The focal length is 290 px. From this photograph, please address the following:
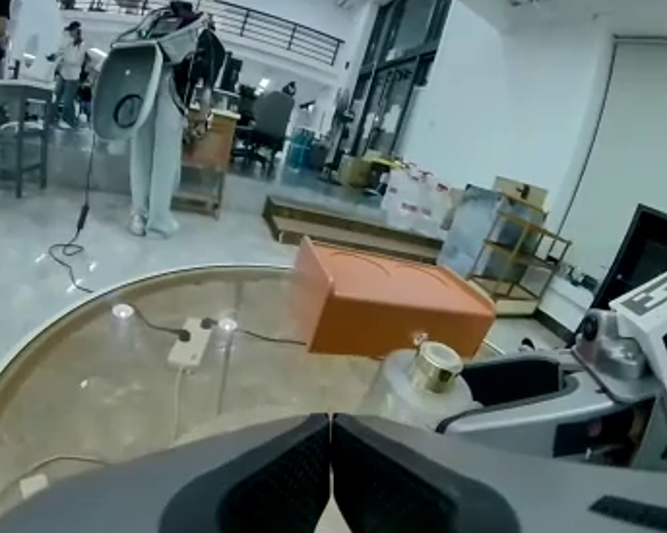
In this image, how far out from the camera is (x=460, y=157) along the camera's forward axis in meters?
3.08

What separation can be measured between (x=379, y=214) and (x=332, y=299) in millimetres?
2692

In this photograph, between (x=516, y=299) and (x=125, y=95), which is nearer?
(x=125, y=95)

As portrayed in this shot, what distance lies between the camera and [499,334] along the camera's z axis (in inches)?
65.13

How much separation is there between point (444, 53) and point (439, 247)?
2758mm

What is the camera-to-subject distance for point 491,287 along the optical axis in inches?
78.62

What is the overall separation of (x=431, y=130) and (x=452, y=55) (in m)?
1.08

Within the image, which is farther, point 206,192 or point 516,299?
point 206,192

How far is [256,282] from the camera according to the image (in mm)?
409

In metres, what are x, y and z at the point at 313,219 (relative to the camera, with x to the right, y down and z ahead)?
(-0.165, -0.379, 2.358)

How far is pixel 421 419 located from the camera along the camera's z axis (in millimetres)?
158

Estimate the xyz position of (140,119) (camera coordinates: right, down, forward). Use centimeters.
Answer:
(-79.7, -61.5, 100.8)

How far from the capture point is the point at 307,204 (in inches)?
99.90

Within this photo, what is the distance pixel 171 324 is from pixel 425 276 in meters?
0.35

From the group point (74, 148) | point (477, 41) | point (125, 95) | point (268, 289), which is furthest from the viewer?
point (477, 41)

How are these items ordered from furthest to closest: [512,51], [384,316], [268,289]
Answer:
[512,51]
[268,289]
[384,316]

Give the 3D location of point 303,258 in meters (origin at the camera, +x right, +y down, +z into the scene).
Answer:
(-0.039, -0.010, 0.374)

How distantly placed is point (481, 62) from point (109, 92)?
3625 millimetres

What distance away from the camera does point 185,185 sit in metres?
2.15

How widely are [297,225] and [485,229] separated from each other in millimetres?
1419

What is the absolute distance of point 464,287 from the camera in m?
0.42

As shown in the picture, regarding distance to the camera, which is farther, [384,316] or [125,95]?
[125,95]

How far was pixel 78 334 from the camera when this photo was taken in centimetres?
22.2
